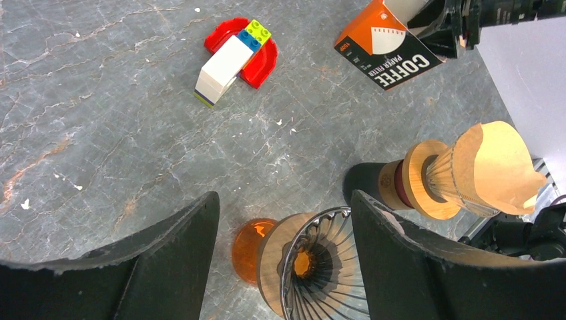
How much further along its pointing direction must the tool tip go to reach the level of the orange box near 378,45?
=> about 36.0 cm
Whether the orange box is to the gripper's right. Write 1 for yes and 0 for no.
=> 1
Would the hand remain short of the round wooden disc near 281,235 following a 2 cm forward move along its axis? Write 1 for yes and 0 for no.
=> 1
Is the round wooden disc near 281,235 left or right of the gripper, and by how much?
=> left by 0.3 cm
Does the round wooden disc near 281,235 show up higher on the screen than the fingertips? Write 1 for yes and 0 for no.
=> 0
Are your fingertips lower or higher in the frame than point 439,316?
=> higher
